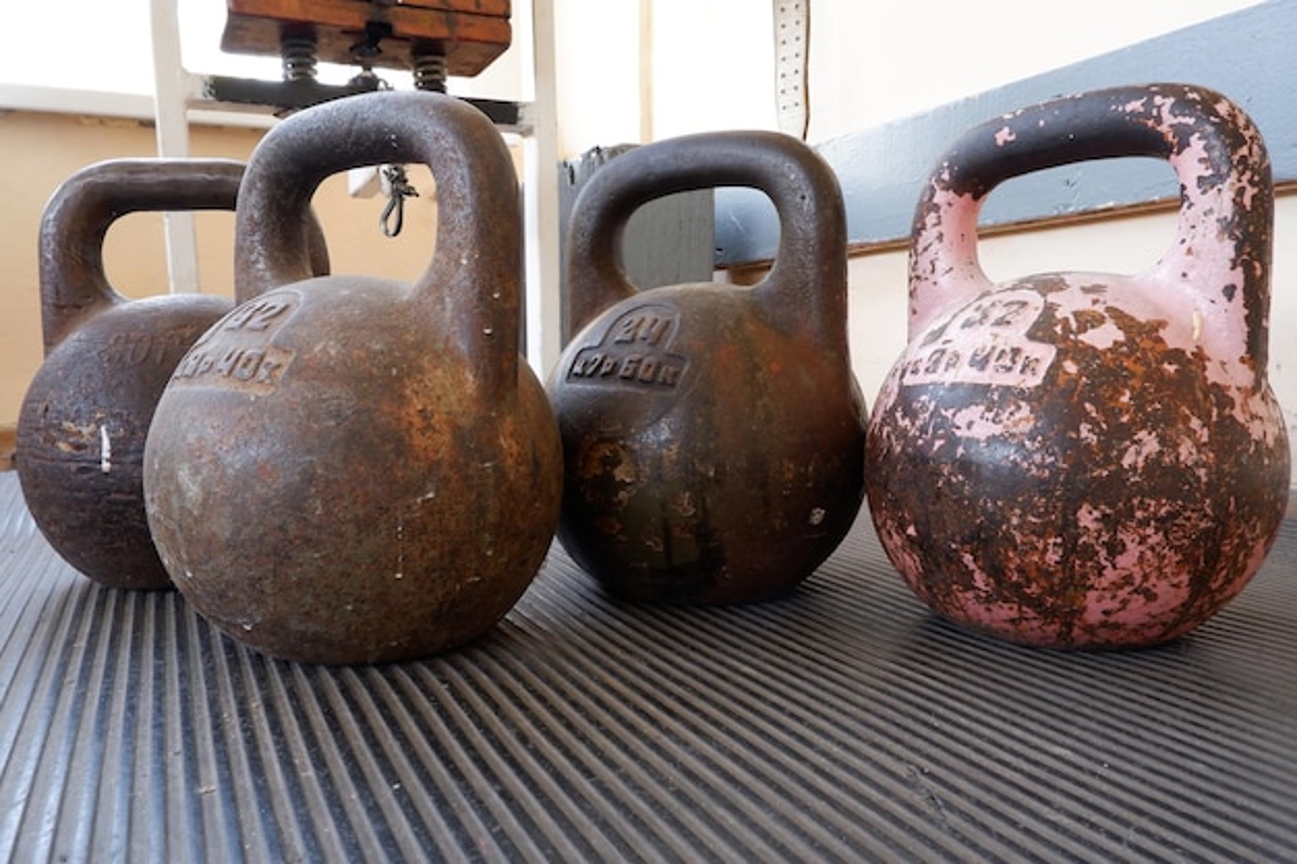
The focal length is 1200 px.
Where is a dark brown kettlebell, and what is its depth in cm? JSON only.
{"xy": [361, 411], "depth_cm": 54.7}
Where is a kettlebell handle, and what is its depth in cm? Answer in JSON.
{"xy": [1113, 133], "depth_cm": 61.2}
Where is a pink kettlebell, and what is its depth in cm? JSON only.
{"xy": [1086, 392], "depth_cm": 56.3}
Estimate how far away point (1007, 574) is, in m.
0.584
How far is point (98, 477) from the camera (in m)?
0.669
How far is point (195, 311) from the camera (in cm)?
69.9
